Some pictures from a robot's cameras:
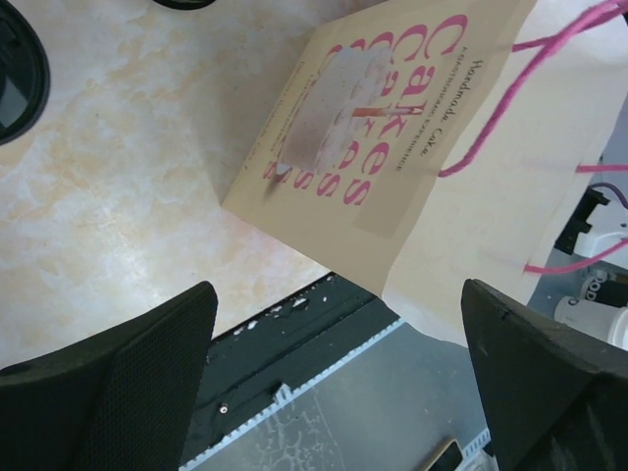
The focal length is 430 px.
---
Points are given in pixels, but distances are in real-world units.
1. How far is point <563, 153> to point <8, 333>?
about 446 mm
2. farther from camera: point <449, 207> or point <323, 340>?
point <323, 340>
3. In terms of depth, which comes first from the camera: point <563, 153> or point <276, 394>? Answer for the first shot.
point <563, 153>
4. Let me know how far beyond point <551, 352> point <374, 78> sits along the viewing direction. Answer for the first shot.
about 215 mm
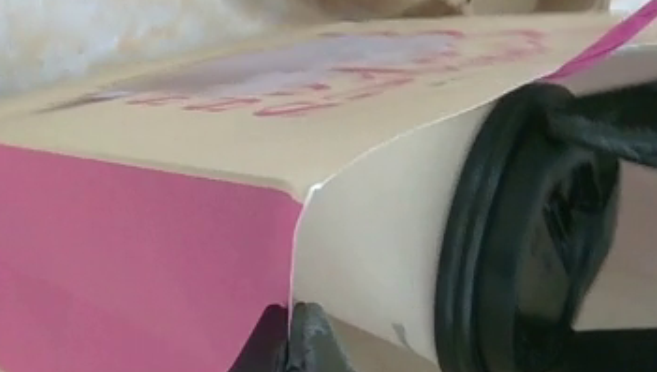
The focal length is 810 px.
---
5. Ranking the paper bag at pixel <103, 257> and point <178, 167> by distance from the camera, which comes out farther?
the paper bag at pixel <103, 257>
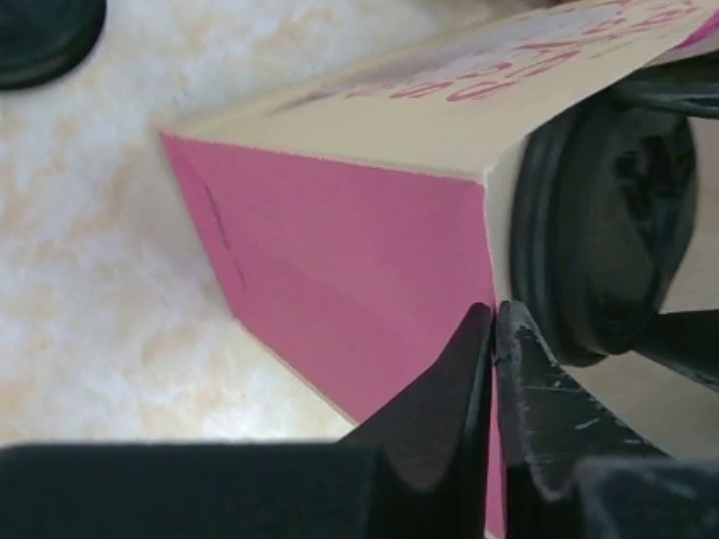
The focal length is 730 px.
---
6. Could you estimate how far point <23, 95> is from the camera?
about 389 mm
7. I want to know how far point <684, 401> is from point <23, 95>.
about 339 mm
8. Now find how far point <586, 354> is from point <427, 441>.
about 130 mm
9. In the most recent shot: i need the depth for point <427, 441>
about 80 mm
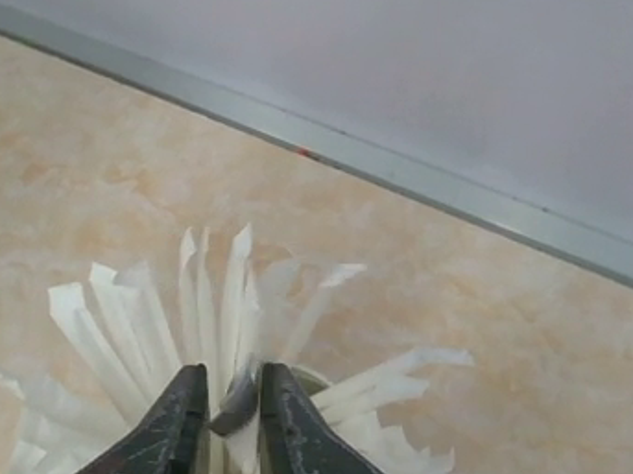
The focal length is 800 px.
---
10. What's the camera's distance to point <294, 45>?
about 497 mm
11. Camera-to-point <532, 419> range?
about 449 mm
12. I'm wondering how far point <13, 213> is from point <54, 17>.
about 170 mm
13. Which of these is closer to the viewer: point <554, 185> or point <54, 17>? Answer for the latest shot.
point <554, 185>
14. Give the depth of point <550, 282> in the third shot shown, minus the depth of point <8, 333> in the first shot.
-184 mm
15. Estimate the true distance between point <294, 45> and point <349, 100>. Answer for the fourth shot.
about 54 mm
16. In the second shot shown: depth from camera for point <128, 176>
about 185 mm
